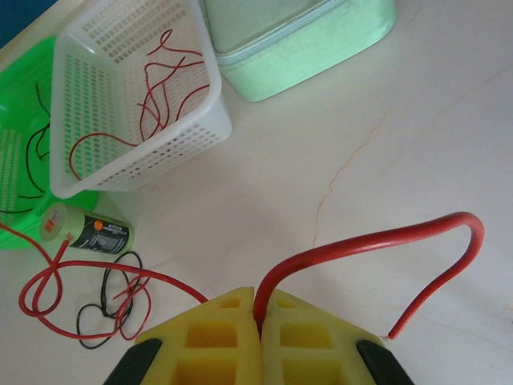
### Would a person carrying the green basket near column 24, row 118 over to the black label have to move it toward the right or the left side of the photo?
Right.

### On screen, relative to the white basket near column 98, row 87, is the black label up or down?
Down.

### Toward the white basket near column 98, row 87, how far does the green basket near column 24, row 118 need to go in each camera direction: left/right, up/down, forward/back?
22.2cm right / 2.3cm up / 12.4cm back.

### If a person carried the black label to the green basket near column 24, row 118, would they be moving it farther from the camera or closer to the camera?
Farther.

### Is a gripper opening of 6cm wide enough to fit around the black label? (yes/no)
Yes.

